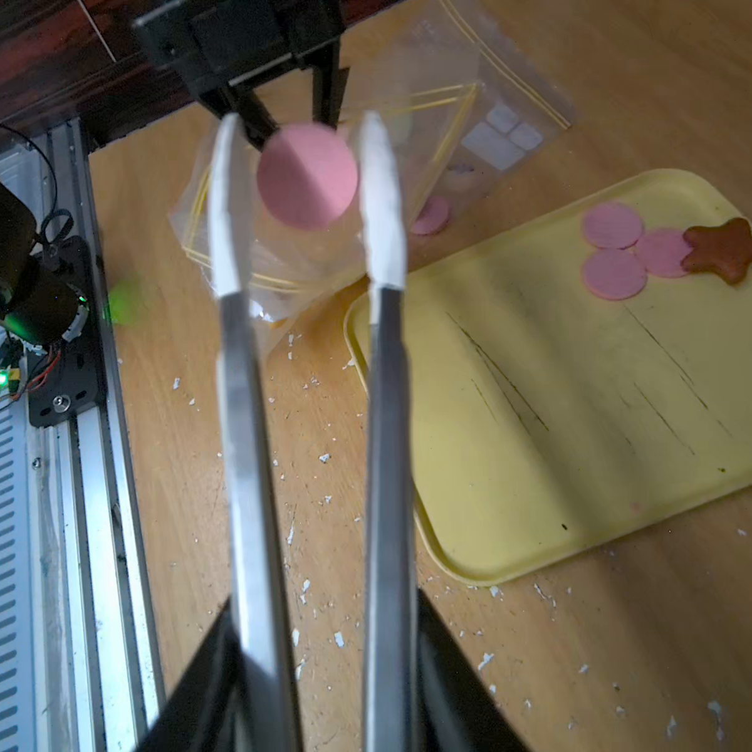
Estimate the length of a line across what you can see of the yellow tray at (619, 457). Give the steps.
Actual span ≈ 23.1 cm
Edge pixels: (566, 205), (685, 511)
Apparent span = √((685 − 566)² + (511 − 205)²) = 328 px
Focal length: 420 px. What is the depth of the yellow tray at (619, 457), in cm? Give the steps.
Depth = focal length × actual span ÷ apparent span = 420 × 23.1 ÷ 328 = 29.6 cm
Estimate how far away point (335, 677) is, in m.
0.26
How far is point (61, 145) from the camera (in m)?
0.55
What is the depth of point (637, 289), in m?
0.32
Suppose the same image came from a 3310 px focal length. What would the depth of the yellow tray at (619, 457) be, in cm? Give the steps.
Depth = focal length × actual span ÷ apparent span = 3310 × 23.1 ÷ 328 = 233.1 cm
